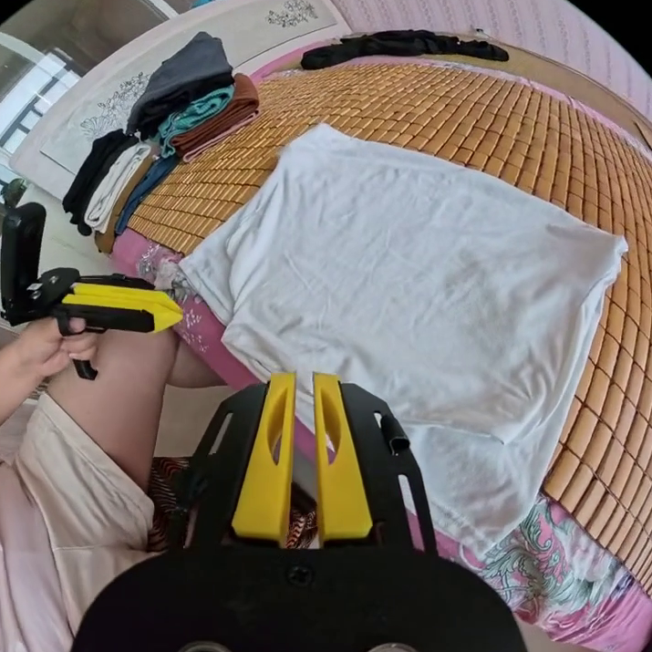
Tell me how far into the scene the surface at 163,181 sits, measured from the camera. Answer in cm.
Looks like 54.4 centimetres.

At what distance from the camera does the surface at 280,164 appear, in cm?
31.7 centimetres, roughly.

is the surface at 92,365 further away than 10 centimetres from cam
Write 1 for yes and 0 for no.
1

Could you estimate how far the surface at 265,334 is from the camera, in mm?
Looks like 234 millimetres.

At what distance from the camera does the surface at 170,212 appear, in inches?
Its depth is about 16.7 inches.

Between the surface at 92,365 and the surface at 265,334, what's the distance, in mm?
About 249 millimetres apart.

